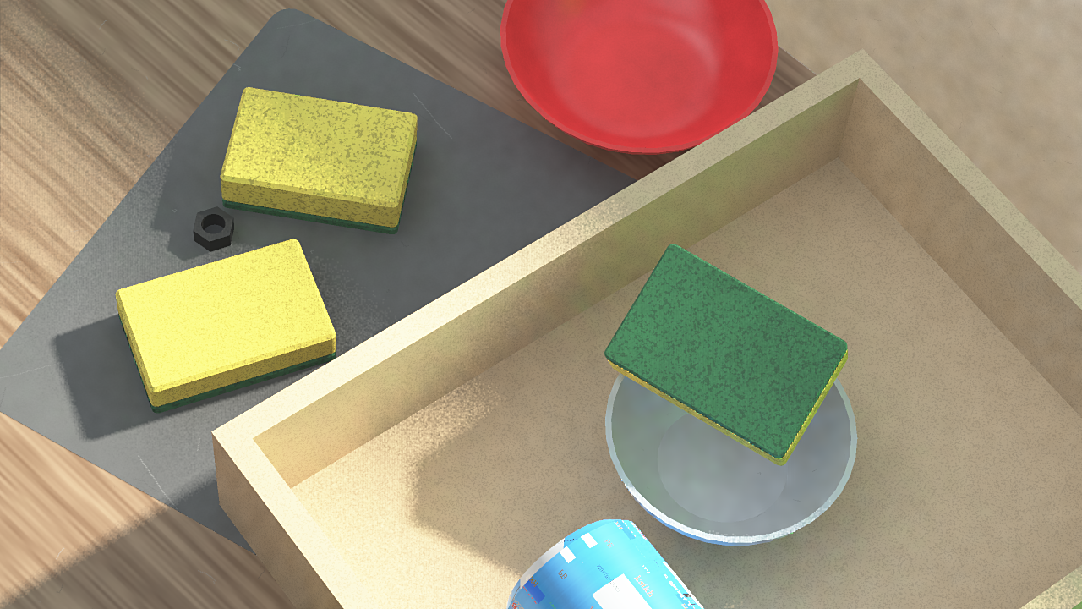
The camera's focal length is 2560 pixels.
[request] Would the surface at <323, 353> be more than 0.7 meters from the camera in this shot?
[reply] yes
[request] Am I right that the sponge at pixel <727, 353> is closer to the camera than the bowl at pixel <641, 67>, or not?
[reply] yes
[request] Depth reading at the surface at <861, 556>? Answer in a sentence.
[reply] In this image, the depth of the surface at <861, 556> is roughly 1.26 meters.
[request] From the camera's point of view, is the surface at <294, 277> more than 0.7 meters away?
[reply] yes
[request] How far does the surface at <658, 606> lie from the point of view of this shot? Answer in a sentence.
[reply] The image puts the surface at <658, 606> at a depth of 1.16 meters.
[request] What's the z-distance of the surface at <920, 456> from the camera? Answer in a sentence.
[reply] The surface at <920, 456> sits 1.29 meters from the camera.
[request] The surface at <920, 456> and the sponge at pixel <727, 353>: distance? Answer in a sentence.
[reply] The distance separating the surface at <920, 456> and the sponge at pixel <727, 353> is roughly 0.14 meters.
[request] The surface at <1046, 444> is how far from the camera? Answer in a sentence.
[reply] The z-distance from the camera to the surface at <1046, 444> is 1.30 meters.
